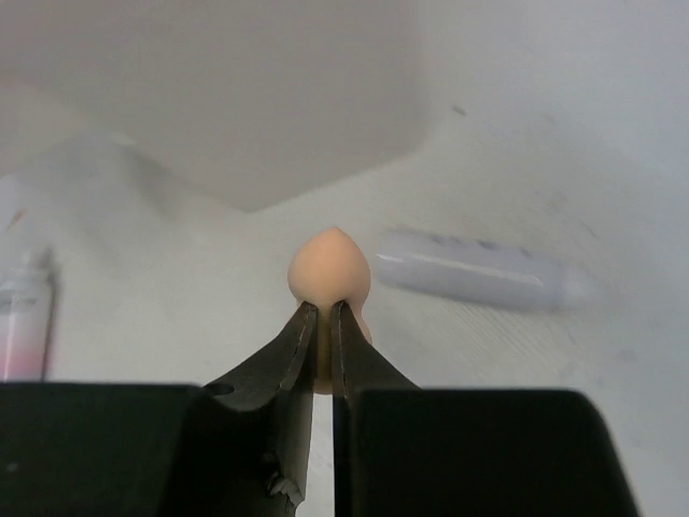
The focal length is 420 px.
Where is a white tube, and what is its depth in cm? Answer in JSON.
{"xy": [475, 271], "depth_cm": 36.1}
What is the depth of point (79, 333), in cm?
41.7
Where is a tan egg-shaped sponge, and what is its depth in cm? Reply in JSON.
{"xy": [331, 269], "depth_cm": 14.3}
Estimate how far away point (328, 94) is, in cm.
41.7
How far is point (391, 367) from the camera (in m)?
0.09
